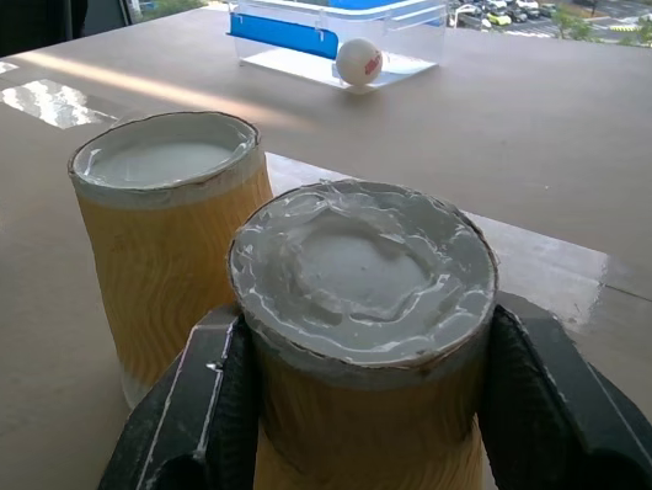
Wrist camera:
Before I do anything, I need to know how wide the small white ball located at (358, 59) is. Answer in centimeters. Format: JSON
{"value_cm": 3.8}
